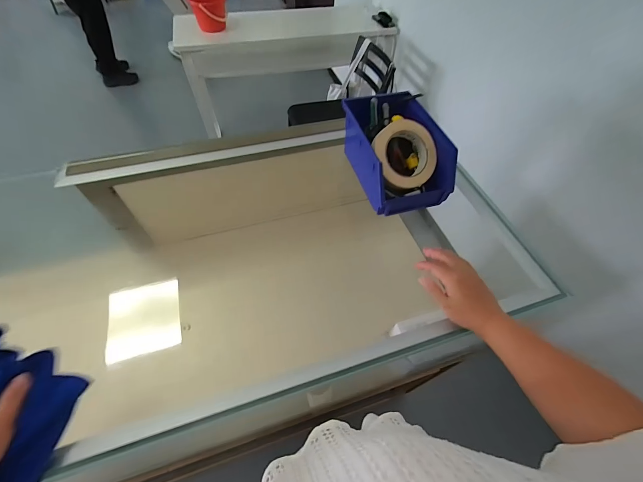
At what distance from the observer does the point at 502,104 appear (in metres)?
1.28

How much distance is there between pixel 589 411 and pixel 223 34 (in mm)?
1982

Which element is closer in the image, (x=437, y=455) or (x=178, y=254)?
(x=437, y=455)

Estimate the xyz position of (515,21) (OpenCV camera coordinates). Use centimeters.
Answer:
(75.9, -85.9, 116.3)

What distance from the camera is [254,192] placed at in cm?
86.5

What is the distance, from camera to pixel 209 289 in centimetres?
83.6

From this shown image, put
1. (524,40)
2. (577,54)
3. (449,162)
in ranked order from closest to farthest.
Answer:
(449,162) < (577,54) < (524,40)

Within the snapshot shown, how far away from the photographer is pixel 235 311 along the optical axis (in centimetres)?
84.3

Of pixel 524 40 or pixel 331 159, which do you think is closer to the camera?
pixel 331 159

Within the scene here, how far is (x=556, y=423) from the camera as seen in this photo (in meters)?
0.34

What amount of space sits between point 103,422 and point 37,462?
1.073 ft

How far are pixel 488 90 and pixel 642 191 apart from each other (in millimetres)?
845

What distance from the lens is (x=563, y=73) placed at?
0.98 metres

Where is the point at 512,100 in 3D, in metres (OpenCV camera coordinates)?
(0.783, -0.578, 1.218)

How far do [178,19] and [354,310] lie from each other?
171.3 cm

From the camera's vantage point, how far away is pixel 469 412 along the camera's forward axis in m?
0.58

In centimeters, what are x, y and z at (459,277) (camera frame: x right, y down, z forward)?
(19.9, 5.3, 42.8)

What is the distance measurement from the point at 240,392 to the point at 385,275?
0.48m

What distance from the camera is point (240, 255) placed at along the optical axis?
871 mm

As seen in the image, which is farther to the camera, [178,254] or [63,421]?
[178,254]

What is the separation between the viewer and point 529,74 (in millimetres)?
1119

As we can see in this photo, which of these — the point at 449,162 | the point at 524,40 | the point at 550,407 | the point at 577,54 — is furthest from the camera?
the point at 524,40

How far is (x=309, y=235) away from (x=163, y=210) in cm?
39.8
